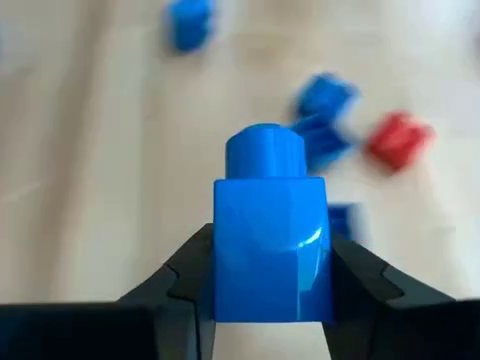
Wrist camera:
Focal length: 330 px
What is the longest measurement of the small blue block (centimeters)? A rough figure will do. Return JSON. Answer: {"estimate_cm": 6}
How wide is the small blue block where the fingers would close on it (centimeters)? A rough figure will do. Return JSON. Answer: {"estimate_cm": 3}
